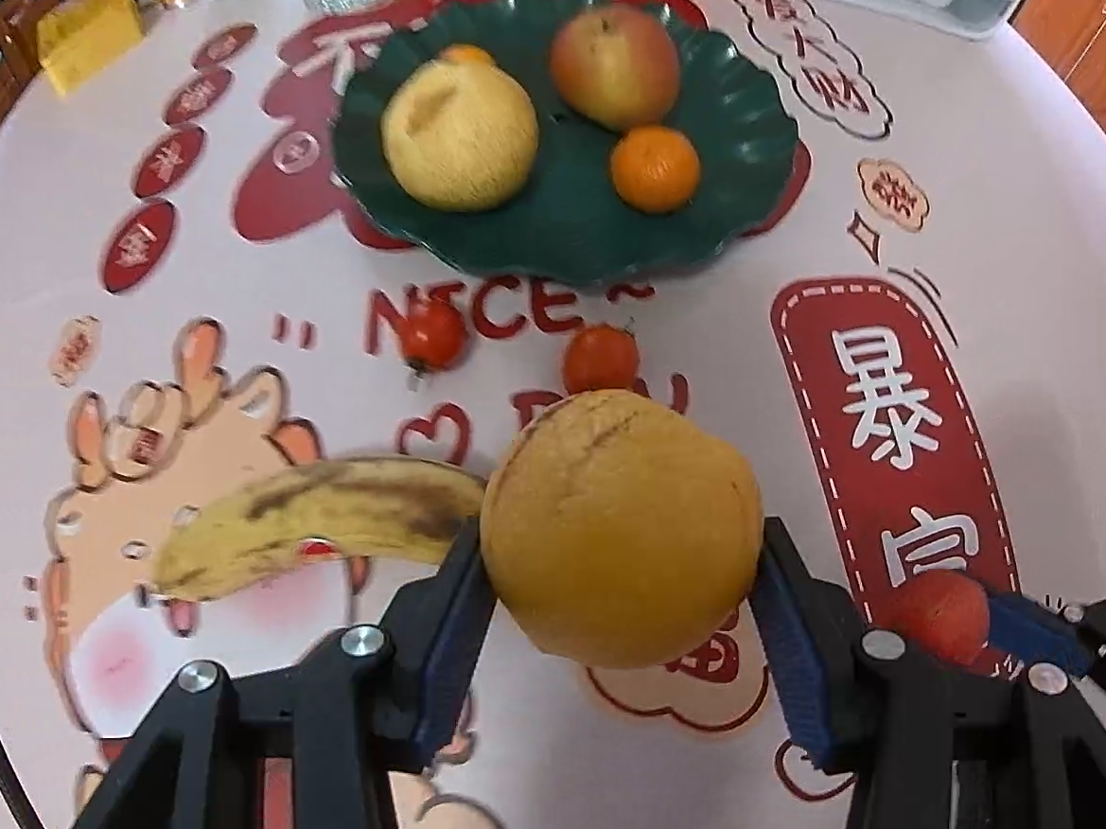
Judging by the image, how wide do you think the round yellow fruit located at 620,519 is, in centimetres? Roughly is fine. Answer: 5 cm
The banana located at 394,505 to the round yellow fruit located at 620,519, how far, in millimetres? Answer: 105 mm
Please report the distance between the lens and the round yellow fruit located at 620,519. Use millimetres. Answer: 92 mm
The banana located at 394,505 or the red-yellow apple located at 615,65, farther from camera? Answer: the red-yellow apple
